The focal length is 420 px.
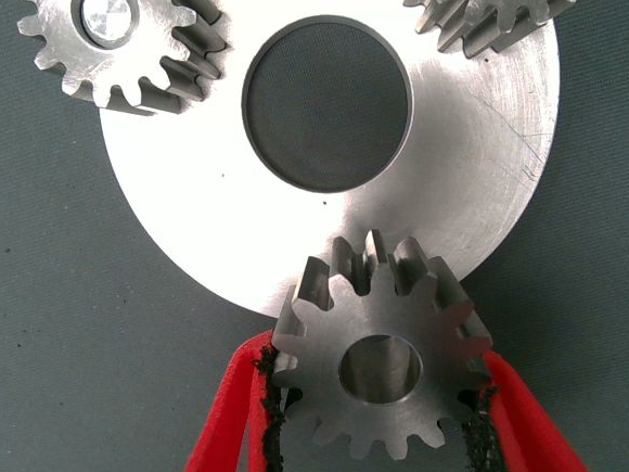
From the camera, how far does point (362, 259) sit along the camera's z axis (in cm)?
9.7

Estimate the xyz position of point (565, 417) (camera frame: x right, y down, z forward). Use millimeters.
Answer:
(91, 66, 147)

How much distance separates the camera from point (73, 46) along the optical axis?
0.318 feet

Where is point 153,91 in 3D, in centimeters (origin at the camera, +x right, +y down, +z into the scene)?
(-3.9, -3.5, 10.4)

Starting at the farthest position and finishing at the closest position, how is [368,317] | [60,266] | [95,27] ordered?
[60,266]
[95,27]
[368,317]

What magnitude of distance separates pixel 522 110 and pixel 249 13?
8.0 cm

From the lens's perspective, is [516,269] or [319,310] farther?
[516,269]

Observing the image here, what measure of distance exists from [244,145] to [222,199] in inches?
0.68

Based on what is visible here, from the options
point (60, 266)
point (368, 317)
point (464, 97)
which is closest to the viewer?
point (368, 317)

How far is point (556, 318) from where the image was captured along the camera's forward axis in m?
0.139

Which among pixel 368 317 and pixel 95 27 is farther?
pixel 95 27

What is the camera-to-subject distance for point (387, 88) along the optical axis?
0.125m

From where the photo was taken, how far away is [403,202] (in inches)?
4.96

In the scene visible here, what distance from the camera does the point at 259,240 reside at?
131 mm

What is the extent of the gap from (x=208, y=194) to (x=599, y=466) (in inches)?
6.74

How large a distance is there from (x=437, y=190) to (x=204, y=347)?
0.311 feet

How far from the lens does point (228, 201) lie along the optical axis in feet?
0.423

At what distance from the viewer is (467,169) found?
0.402ft

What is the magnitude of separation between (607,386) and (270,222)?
0.131m

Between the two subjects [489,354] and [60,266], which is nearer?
[489,354]

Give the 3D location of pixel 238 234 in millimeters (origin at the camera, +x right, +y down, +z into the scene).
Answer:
(-23, 0, 131)

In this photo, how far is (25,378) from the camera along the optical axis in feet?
0.511

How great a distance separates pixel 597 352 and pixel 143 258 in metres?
0.158
